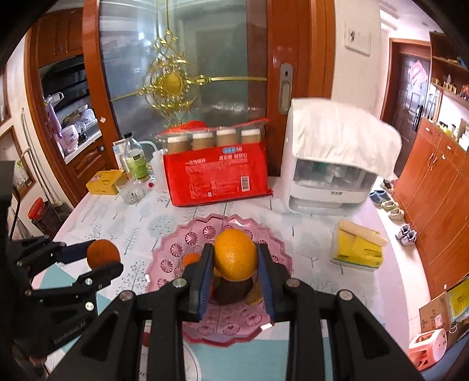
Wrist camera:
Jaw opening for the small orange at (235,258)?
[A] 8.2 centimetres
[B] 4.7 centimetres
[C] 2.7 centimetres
C

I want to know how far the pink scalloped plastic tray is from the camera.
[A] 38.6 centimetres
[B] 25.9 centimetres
B

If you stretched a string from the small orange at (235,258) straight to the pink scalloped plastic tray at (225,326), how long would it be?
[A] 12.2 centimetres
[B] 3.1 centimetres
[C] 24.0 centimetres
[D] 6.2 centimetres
C

